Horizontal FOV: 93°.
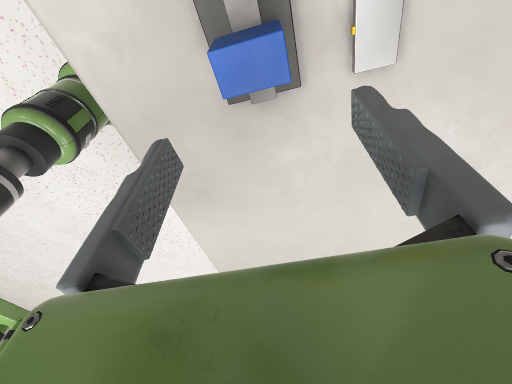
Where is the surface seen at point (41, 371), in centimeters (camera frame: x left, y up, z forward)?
(4.1, -3.4, 4.6)

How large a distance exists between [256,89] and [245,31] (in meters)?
0.06

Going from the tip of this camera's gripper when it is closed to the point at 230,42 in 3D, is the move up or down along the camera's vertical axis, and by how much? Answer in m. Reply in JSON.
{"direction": "up", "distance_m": 0.099}

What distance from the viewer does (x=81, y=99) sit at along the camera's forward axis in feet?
2.10

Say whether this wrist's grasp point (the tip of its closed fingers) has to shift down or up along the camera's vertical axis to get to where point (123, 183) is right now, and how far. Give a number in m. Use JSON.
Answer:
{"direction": "down", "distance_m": 0.031}

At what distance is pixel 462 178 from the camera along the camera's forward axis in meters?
0.07

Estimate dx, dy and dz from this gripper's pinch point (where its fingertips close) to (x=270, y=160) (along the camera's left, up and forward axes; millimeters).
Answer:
(-23, 18, 263)

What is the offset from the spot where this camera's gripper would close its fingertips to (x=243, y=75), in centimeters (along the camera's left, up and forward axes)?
(1.3, 7.5, 8.7)

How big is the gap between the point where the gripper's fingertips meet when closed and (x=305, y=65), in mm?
214

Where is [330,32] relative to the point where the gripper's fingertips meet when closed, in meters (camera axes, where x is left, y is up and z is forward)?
(-0.085, 0.150, 0.139)

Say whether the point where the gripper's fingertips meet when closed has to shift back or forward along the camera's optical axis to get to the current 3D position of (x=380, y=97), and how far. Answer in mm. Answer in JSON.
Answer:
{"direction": "back", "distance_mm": 31}

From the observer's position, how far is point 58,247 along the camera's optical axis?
75.57 inches

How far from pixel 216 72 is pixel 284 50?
6.5 cm

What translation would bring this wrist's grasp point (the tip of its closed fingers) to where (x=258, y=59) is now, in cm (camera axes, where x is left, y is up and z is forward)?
(-0.1, 8.5, 7.8)

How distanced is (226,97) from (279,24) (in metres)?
0.08

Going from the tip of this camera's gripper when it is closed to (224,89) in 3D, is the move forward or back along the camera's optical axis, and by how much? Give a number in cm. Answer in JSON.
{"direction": "forward", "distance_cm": 9.6}

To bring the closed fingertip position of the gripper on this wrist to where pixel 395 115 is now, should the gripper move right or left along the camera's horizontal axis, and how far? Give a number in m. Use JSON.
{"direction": "right", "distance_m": 0.054}

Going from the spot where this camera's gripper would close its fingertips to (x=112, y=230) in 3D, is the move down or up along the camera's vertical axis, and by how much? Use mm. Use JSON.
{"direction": "down", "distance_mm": 50}

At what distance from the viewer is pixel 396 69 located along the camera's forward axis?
0.31m

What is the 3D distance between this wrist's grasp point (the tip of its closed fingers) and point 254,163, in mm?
268
